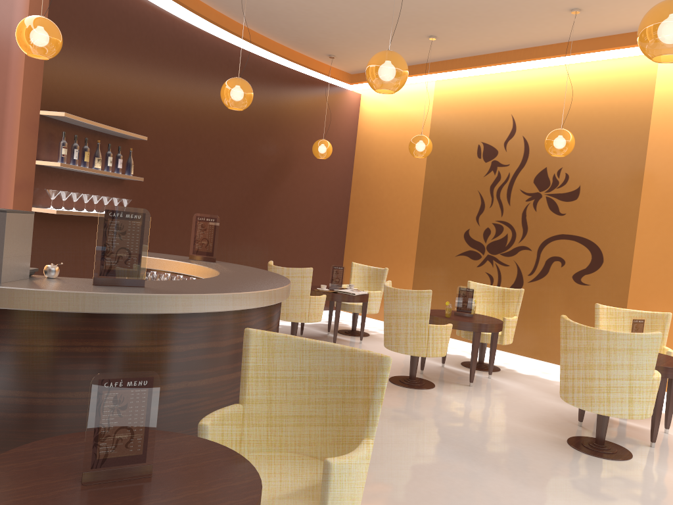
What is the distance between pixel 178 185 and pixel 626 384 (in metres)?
5.37

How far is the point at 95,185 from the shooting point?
6.05m

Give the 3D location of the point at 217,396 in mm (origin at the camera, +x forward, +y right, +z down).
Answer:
(3297, -675, 816)

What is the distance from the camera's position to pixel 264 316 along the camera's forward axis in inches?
144

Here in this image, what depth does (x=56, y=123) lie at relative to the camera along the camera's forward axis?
17.8 feet

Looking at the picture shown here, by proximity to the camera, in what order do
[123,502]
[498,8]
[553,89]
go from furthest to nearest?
1. [553,89]
2. [498,8]
3. [123,502]

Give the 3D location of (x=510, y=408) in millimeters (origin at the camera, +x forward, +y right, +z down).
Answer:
(5478, 1634, 1467)

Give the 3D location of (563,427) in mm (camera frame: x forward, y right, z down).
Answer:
(5084, 1981, 1522)

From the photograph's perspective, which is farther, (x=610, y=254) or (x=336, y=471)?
(x=610, y=254)

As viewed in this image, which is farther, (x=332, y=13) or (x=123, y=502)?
(x=332, y=13)

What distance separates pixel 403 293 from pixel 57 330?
139 inches

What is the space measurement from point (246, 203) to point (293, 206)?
965 mm

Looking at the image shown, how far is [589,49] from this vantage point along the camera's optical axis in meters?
6.75

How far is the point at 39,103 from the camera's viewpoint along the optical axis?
205 inches

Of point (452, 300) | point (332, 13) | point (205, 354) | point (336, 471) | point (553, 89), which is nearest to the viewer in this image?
point (336, 471)

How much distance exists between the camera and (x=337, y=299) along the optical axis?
737cm

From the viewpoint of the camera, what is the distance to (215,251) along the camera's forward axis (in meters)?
5.13

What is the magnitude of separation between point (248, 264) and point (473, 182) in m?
3.43

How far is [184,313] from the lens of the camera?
306 centimetres

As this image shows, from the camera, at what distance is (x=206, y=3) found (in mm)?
6943

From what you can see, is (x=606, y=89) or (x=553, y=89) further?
(x=553, y=89)

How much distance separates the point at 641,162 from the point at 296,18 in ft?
14.5

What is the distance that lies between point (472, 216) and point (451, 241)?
1.62ft
